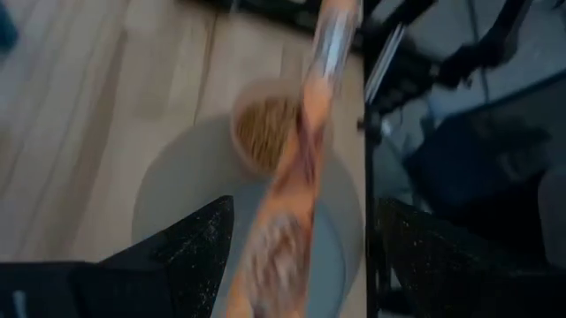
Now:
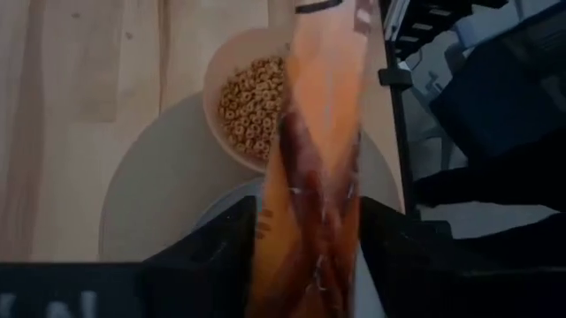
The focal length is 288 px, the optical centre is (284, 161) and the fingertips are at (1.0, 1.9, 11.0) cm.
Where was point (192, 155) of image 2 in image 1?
[212, 157]
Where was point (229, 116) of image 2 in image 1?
[245, 132]
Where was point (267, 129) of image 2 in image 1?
[270, 146]
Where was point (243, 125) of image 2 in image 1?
[253, 140]
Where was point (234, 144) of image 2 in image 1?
[246, 152]
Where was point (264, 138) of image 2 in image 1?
[267, 151]
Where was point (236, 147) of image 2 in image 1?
[248, 154]
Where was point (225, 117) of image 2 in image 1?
[242, 133]
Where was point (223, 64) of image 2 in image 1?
[247, 96]
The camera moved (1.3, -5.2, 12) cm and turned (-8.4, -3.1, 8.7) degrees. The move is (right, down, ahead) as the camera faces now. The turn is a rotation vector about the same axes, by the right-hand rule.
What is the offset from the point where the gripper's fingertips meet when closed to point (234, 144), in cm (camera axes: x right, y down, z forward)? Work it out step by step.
Match in image 1: (246, 152)
Lens distortion: small
Without the rotation = (246, 152) rotated by (8.4, 3.1, -8.7) degrees = (257, 114)
Shift in y = 114 - 144 = -30 px
Pixels from centre = 114 - 161 = -47 px
Depth = (focal length * move down - pixels from centre * move ahead) / shift = (288 * (-5.2) - (-47) * 12) / (-30) = (-1497.6 - (-564)) / (-30) = -933.6 / (-30) = 31.1 cm
Right of the camera = (x - centre x) * depth / focal length = (234 - 284) * 31.1 / 288 = -5.4 cm
Down from the camera = (y - centre y) * depth / focal length = (144 - 161) * 31.1 / 288 = -1.8 cm
Offset = (right, down, depth) - fingertips = (-5.4, -1.8, 31.1) - (1.0, 1.9, 11.0) = (-6.4, -3.7, 20.1) cm
Between the fingers? no
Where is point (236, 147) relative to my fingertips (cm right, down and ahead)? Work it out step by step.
Match in image 1: (248, 154)
Lens distortion: small
Without the rotation = (248, 154) rotated by (8.4, 3.1, -8.7) degrees = (259, 116)
Shift in y = 116 - 147 = -31 px
Pixels from centre = 116 - 161 = -45 px
Depth = (focal length * move down - pixels from centre * move ahead) / shift = (288 * (-5.2) - (-45) * 12) / (-31) = (-1497.6 - (-540)) / (-31) = -957.6 / (-31) = 30.9 cm
Right of the camera = (x - centre x) * depth / focal length = (236 - 284) * 30.9 / 288 = -5.1 cm
Down from the camera = (y - centre y) * depth / focal length = (147 - 161) * 30.9 / 288 = -1.5 cm
Offset = (right, down, depth) - fingertips = (-5.1, -1.5, 30.9) - (1.0, 1.9, 11.0) = (-6.1, -3.4, 19.9) cm
Between the fingers? no
